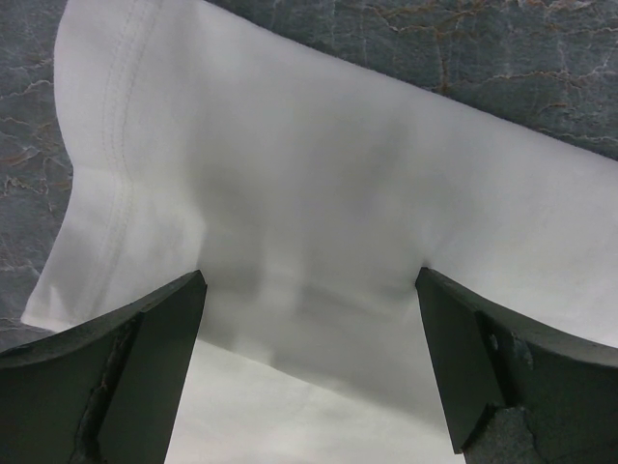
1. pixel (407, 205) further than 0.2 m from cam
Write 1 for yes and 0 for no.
0
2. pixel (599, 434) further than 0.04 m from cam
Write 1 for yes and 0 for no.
1
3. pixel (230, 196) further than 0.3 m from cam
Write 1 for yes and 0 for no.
0
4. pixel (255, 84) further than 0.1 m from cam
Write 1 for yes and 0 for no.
1
